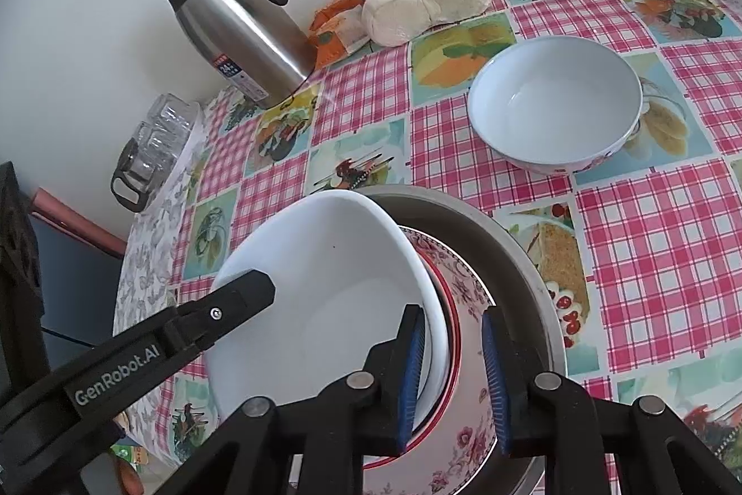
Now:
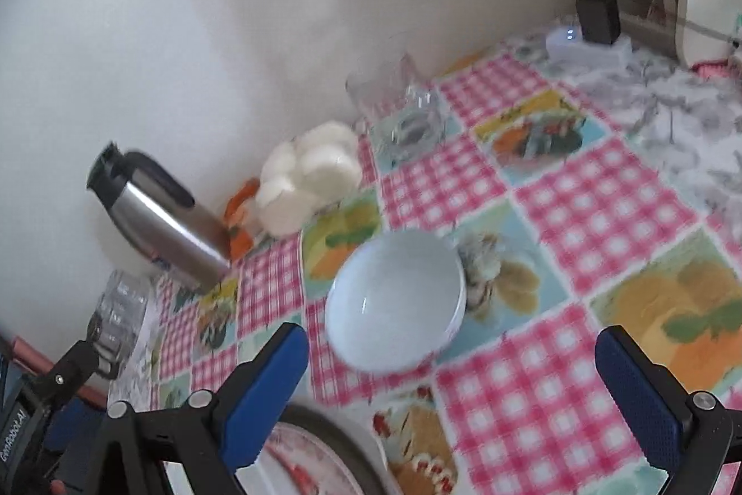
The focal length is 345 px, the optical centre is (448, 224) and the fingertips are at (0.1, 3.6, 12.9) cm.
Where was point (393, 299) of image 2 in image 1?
[550, 99]
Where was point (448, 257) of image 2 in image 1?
[626, 69]
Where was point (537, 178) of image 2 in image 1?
[681, 44]
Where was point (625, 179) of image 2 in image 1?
out of view
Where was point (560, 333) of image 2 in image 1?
[705, 182]
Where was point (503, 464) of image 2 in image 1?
[639, 307]
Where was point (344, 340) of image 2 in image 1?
[486, 126]
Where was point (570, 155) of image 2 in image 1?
[711, 38]
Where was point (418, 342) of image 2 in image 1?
[576, 147]
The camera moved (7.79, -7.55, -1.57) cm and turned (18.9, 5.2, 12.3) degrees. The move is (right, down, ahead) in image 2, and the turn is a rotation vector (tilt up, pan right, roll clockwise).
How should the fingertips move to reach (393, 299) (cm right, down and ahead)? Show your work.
Same point in image 1: (550, 99)
Lens distortion: small
With the camera's turn undone = (550, 99) rotated by (-18.9, -5.2, -12.3) degrees = (496, 205)
Disparity in x = 496 - 393 = 103 px
Pixels from centre = 496 - 448 = 48 px
Depth = (focal length × move right - pixels from centre × move ahead) / disparity = (345 × 7.79 - 48 × (-1.57)) / 103 = (2687.55 - (-75.36)) / 103 = 2762.91 / 103 = 26.8 cm
Right of the camera ≈ -4.4 cm
Down from the camera ≈ 6.0 cm
From the fingertips = (right, down, depth) - fingertips = (-4.4, 6.0, 26.8) - (0.1, 3.6, 12.9) = (-4.5, 2.4, 13.9) cm
Between the fingers? no
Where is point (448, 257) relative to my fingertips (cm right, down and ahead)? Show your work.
Same point in image 1: (626, 69)
Lens distortion: too large to triangulate
Depth ≈ 23.8 cm
Right of the camera = (x - centre x) × depth / focal length = (448 - 448) × 23.8 / 345 = 0.0 cm
Down from the camera = (y - centre y) × depth / focal length = (257 - 224) × 23.8 / 345 = 2.3 cm
From the fingertips = (right, down, depth) - fingertips = (0.0, 2.3, 23.8) - (0.1, 3.6, 12.9) = (-0.1, -1.3, 10.9) cm
Between the fingers? no
